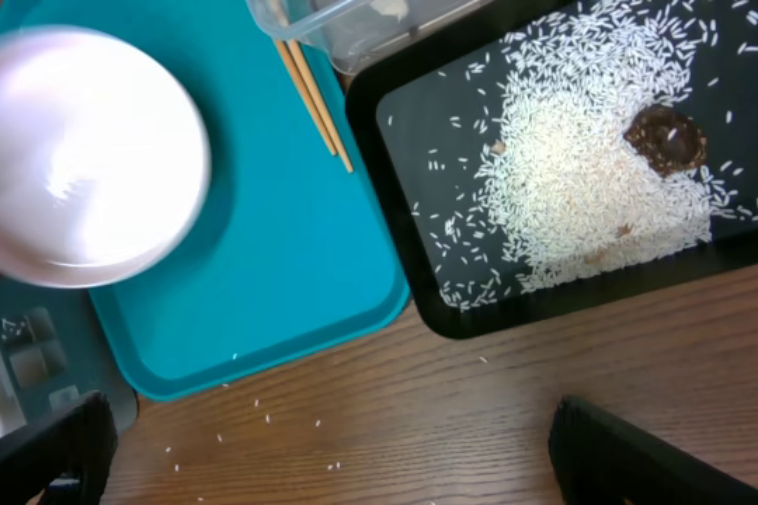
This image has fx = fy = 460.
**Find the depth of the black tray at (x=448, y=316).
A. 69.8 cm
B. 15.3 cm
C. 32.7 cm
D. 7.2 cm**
C. 32.7 cm

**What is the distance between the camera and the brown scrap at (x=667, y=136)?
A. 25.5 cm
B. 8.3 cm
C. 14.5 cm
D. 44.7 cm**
A. 25.5 cm

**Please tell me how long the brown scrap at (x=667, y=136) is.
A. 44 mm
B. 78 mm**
A. 44 mm

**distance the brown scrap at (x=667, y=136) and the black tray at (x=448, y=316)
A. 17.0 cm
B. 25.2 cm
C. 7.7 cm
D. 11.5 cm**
A. 17.0 cm

